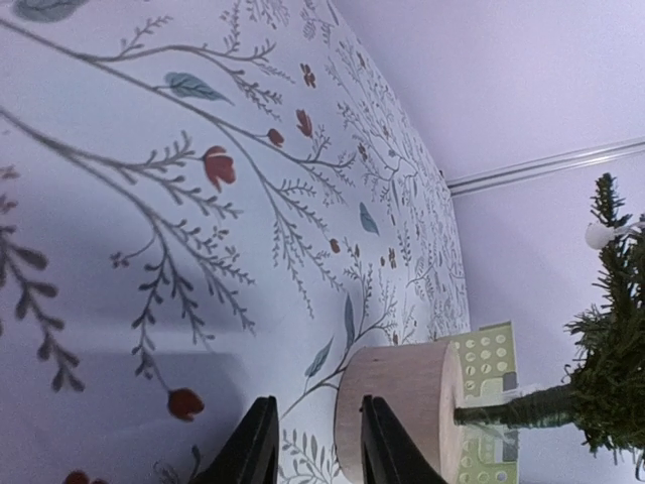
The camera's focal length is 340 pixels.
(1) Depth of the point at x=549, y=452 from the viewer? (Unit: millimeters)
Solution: 526 millimeters
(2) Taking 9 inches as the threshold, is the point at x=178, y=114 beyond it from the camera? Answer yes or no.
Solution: no
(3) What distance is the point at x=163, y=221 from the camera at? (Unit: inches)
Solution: 3.4 inches
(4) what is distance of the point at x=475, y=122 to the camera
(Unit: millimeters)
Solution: 521 millimeters
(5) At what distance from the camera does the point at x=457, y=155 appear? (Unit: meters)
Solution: 0.638 meters
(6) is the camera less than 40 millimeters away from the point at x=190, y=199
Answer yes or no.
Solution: no
